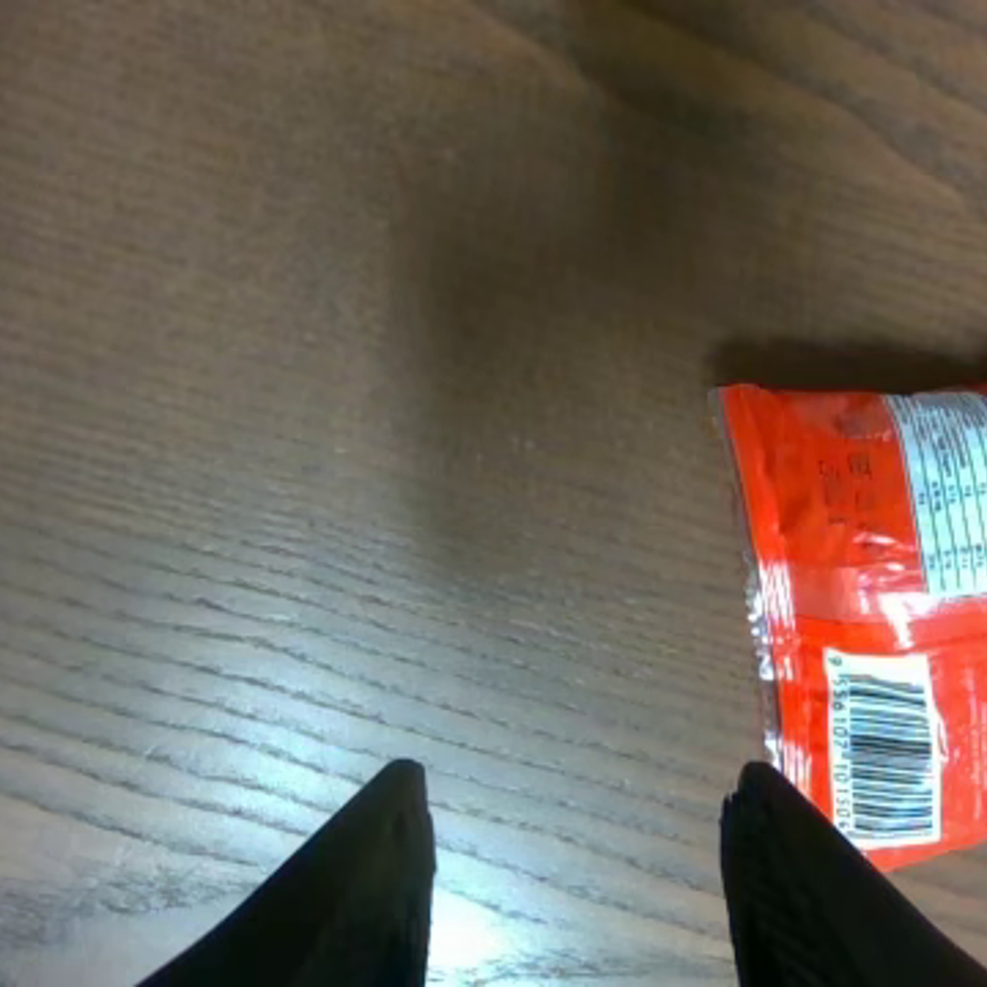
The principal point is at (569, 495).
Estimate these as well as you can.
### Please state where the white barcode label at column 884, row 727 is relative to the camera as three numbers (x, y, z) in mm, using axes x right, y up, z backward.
64, -48, -182

